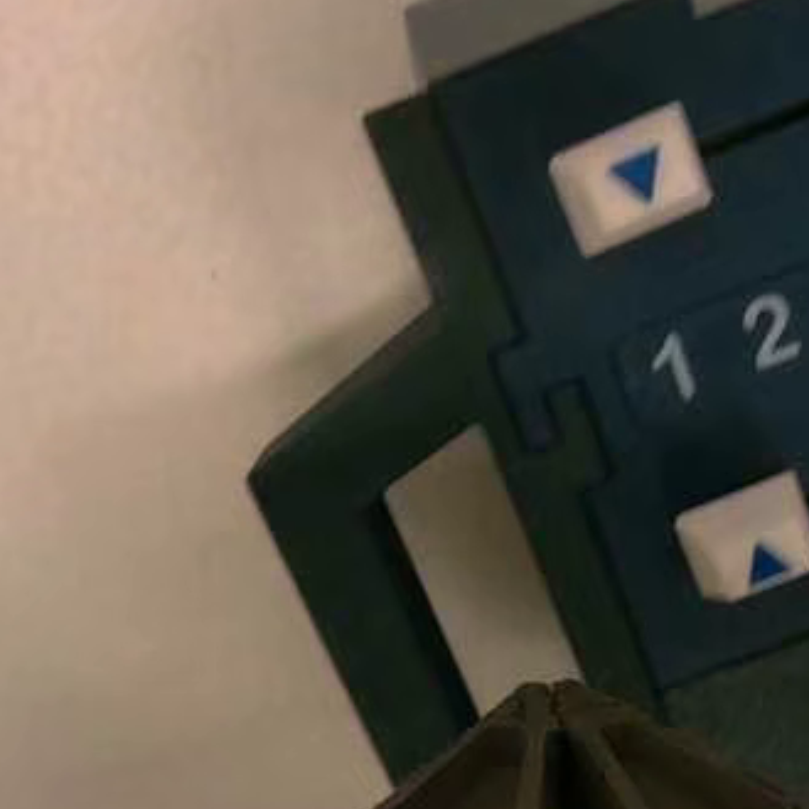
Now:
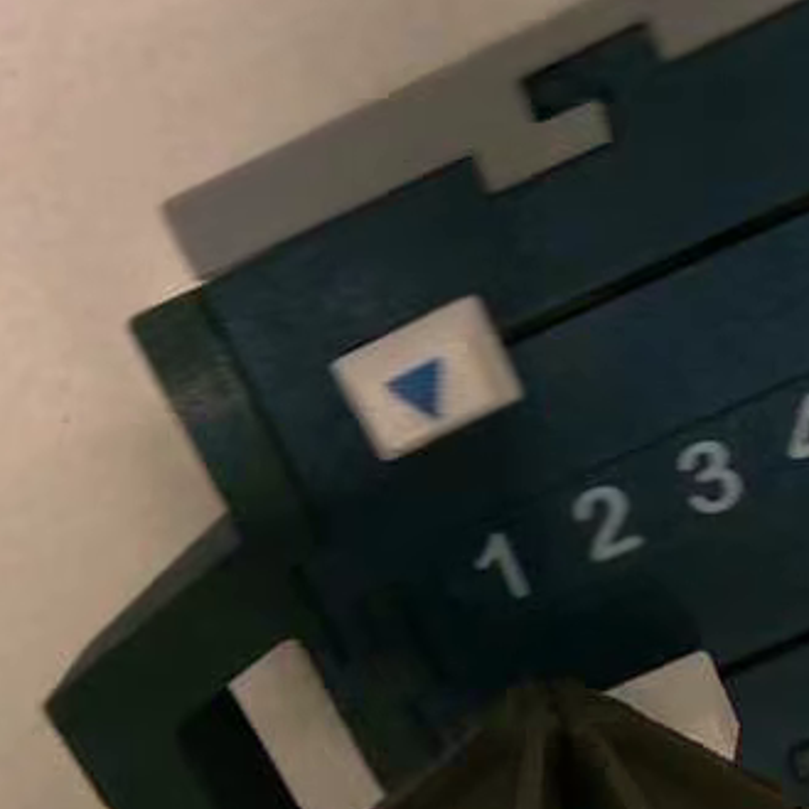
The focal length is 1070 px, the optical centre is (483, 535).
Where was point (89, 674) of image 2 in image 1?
[285, 455]
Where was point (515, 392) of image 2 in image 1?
[705, 199]
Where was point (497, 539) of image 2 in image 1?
[672, 340]
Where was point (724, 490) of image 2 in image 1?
out of view
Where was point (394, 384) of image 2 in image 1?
[615, 169]
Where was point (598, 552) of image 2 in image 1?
[761, 359]
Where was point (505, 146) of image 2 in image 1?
out of view
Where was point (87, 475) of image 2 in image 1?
[229, 330]
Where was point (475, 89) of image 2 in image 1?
out of view
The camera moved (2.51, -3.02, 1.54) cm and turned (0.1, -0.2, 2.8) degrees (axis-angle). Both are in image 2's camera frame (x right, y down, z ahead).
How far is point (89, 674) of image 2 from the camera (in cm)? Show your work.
In image 1: (285, 455)
Lens distortion: small
Without the rotation = (285, 455) rotated by (-0.1, 0.2, -2.8) degrees = (285, 467)
Disparity in y = 467 − 674 = -207 px
Pixels from centre = 467 − 535 = -68 px
Depth = (focal length × move down − pixels from centre × move ahead) ÷ disparity = (1070 × (-3.02) − (-68) × 1.54) ÷ (-207) = (-3231.4 − (-104.72)) ÷ (-207) = -3126.68 ÷ (-207) = 15.1 cm
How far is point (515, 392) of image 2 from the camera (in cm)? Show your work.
In image 1: (705, 199)
Lens distortion: small
Without the rotation = (705, 199) rotated by (-0.1, 0.2, -2.8) degrees = (692, 190)
Disparity in y = 190 − 392 = -202 px
Pixels from centre = 190 − 535 = -345 px
Depth = (focal length × move down − pixels from centre × move ahead) ÷ disparity = (1070 × (-3.02) − (-345) × 1.54) ÷ (-202) = (-3231.4 − (-531.3)) ÷ (-202) = -2700.1 ÷ (-202) = 13.4 cm
